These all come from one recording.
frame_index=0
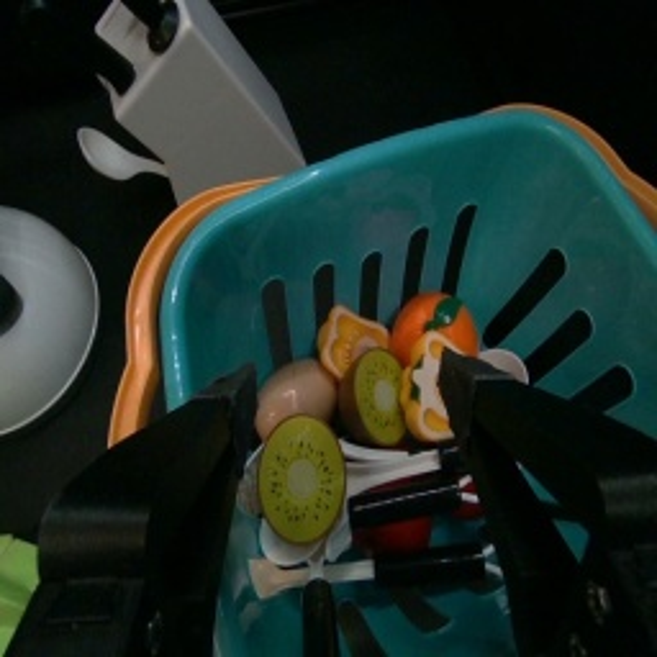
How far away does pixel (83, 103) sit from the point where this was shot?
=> ~15 in
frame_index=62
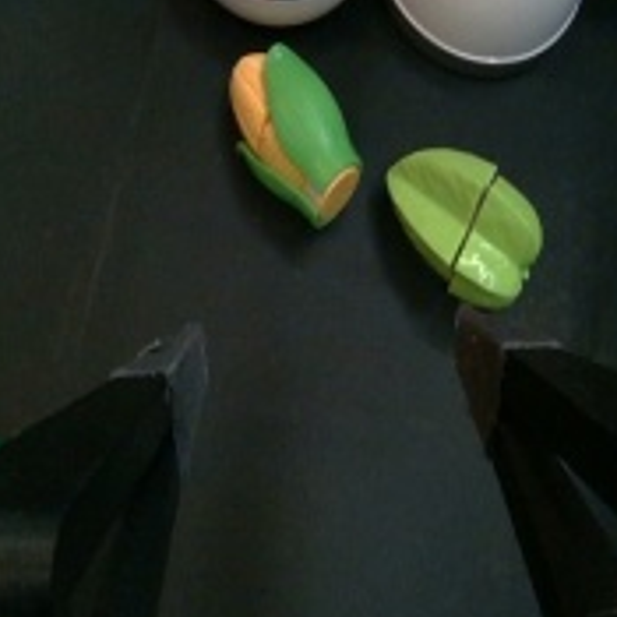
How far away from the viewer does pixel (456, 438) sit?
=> ~10 in
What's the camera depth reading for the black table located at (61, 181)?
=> ~11 in
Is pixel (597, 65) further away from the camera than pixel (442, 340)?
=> yep
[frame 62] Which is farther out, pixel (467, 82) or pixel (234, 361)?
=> pixel (467, 82)
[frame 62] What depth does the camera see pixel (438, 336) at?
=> ~11 in
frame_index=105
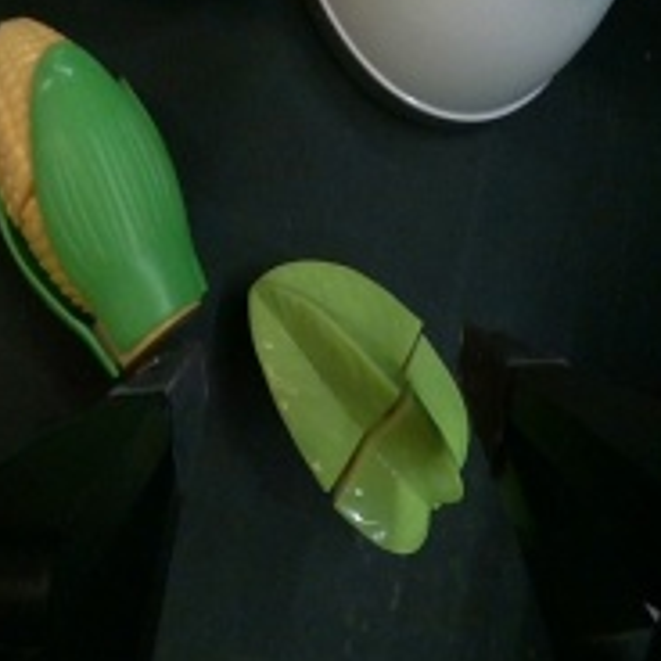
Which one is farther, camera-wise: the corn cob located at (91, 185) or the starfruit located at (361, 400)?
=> the starfruit
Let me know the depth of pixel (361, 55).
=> ~7 in
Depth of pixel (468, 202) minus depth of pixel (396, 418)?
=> ~2 in
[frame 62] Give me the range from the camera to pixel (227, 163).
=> ~11 in
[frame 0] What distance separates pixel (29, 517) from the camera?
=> ~10 in
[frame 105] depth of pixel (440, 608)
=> ~8 in
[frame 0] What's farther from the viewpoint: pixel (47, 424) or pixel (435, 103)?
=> pixel (435, 103)
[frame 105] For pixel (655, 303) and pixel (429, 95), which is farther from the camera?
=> pixel (655, 303)
